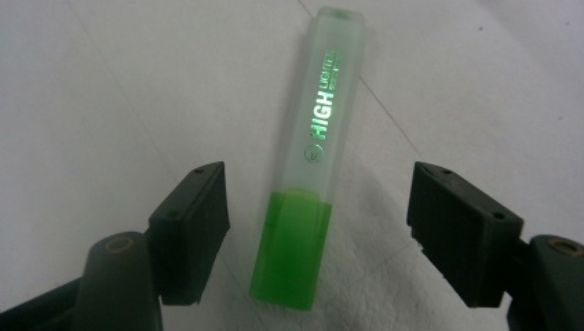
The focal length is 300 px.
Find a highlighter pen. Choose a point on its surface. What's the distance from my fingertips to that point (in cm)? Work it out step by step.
Where the fingertips would meet: at (315, 182), depth ≈ 11.2 cm
Highlighter pen: at (310, 181), depth ≈ 11.4 cm
Ahead = object depth - fingertip depth = 11.4 - 11.2 = 0.2 cm
Right of the fingertips ≈ -0.2 cm
Down from the fingertips ≈ 0.0 cm
Distance = √(ahead² + right² + down²) = √(0.2² + (-0.2)² + 0.0²) = 0.3 cm
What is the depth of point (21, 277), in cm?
12.4
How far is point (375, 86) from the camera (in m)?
0.134
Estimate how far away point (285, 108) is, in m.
0.134
